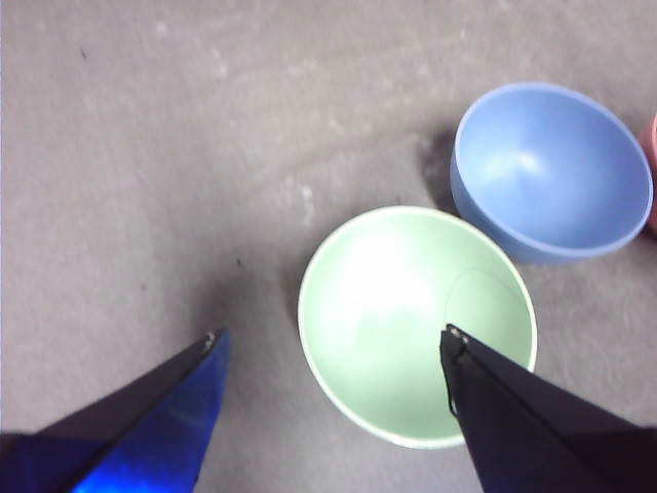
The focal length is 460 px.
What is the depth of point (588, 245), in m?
0.346
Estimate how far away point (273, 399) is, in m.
0.339
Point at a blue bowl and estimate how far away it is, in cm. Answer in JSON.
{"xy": [550, 174], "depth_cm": 41.4}
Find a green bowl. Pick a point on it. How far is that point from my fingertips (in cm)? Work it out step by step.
Where the fingertips would meet: pixel (336, 341), depth ≈ 13.3 cm
Green bowl: pixel (397, 272), depth ≈ 36.4 cm
Ahead = object depth − fingertip depth = 36.4 − 13.3 = 23.1 cm
Right of the fingertips ≈ 4.8 cm
Down from the fingertips ≈ -0.7 cm
Distance = √(ahead² + right² + down²) = √(23.1² + 4.8² + (-0.7)²) = 23.6 cm
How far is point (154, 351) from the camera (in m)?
0.347
